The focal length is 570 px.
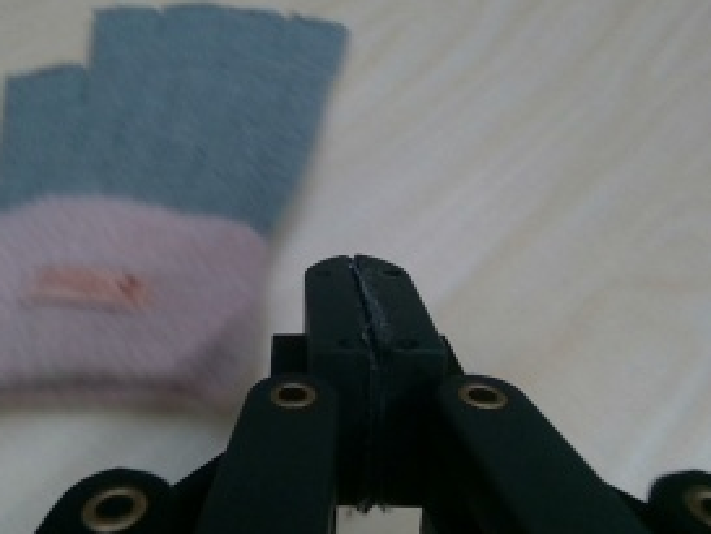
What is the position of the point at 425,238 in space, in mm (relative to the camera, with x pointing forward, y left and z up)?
(175, -21, 9)

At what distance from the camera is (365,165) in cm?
18.8

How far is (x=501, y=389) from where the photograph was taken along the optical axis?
7.5 cm

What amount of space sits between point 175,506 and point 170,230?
103 millimetres

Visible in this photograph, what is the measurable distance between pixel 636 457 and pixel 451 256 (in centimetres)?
7.0

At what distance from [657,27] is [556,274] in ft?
0.436

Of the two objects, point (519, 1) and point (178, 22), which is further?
point (519, 1)

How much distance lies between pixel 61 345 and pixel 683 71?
23.5cm

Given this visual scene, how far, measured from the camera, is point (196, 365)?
0.419 ft

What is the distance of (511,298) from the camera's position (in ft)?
0.551

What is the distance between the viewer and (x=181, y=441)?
0.137m

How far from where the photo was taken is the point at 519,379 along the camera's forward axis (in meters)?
0.156

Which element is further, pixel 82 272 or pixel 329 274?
pixel 82 272

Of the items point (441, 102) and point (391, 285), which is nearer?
point (391, 285)

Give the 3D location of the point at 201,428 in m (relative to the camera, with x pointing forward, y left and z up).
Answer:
(0.140, 0.039, -0.041)

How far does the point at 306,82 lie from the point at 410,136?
1.61 inches

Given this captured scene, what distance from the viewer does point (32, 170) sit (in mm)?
161

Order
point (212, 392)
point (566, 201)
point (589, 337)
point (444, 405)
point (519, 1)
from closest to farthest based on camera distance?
1. point (444, 405)
2. point (212, 392)
3. point (589, 337)
4. point (566, 201)
5. point (519, 1)

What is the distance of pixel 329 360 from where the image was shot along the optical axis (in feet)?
0.259

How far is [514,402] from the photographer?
0.073m

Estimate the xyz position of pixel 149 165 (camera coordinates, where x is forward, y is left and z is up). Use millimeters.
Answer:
(162, 61, 30)

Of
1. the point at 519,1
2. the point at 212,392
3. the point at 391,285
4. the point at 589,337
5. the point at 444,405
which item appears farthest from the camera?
the point at 519,1

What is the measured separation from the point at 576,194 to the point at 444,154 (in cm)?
4.4
